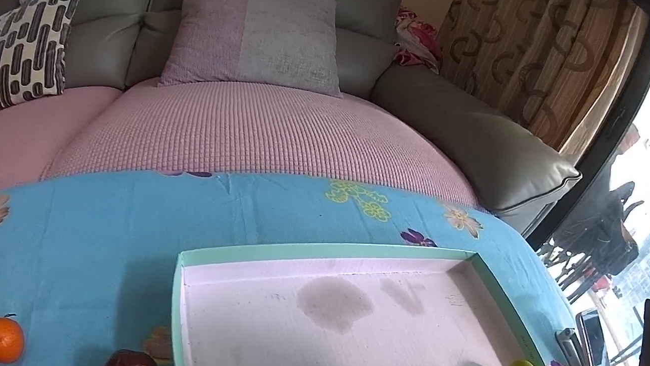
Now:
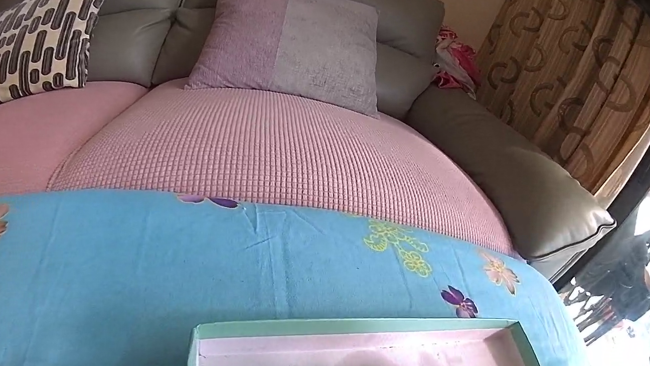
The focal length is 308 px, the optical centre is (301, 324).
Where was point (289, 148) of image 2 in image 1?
[256, 128]
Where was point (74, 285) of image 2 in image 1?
[74, 246]
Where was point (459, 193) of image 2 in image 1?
[419, 156]
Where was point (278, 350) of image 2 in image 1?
[251, 276]
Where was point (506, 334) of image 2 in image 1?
[467, 266]
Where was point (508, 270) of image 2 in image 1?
[471, 219]
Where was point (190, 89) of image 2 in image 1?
[163, 86]
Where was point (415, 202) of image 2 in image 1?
[376, 165]
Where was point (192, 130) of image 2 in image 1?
[168, 120]
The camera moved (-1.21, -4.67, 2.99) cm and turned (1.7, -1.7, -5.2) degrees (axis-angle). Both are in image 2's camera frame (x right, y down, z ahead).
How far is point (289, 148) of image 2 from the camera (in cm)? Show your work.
Same point in image 1: (256, 128)
Lens distortion: too large to triangulate
Depth: about 35.1 cm
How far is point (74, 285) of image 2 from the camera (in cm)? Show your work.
Same point in image 1: (74, 246)
Lens distortion: too large to triangulate
Depth: about 17.4 cm
